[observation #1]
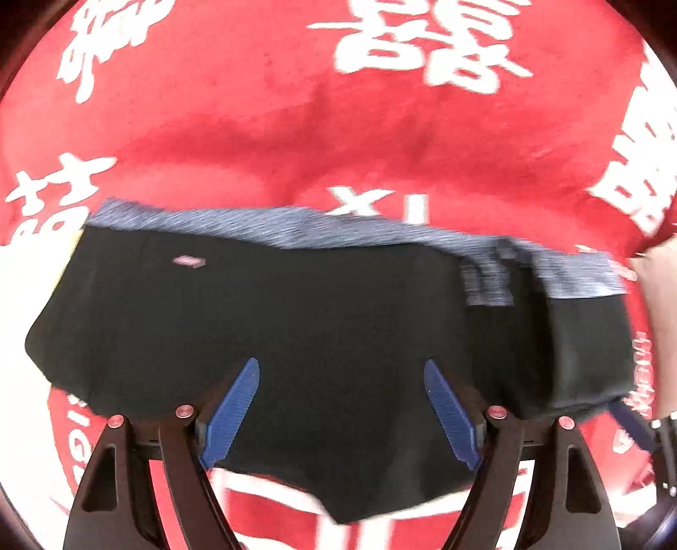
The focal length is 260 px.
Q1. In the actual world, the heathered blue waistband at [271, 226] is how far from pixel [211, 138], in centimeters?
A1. ~13.2cm

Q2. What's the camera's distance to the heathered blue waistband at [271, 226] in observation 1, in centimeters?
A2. It's 19.7cm away.

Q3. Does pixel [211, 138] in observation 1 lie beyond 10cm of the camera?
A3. yes

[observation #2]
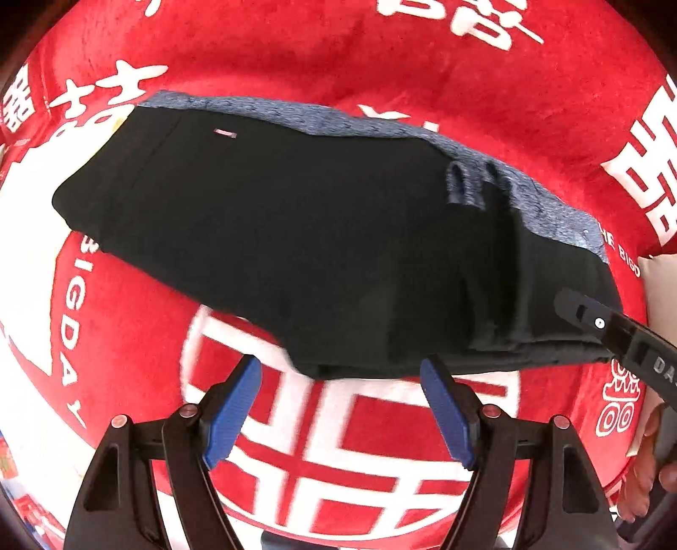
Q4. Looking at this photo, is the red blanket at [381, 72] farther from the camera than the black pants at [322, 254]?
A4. yes

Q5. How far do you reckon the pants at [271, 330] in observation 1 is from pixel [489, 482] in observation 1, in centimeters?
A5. 16.0cm or so.

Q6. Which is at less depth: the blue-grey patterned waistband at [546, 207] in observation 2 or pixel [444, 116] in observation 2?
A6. Looks like the blue-grey patterned waistband at [546, 207] in observation 2.

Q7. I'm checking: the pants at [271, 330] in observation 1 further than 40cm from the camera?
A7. no

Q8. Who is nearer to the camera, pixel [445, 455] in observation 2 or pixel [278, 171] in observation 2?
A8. Pixel [445, 455] in observation 2 is closest.

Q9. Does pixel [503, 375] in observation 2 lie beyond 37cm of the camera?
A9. no

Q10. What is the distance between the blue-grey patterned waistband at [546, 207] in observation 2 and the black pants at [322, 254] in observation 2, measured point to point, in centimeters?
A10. roughly 19.9cm

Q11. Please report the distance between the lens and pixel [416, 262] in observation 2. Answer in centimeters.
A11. Its depth is about 16.6cm.

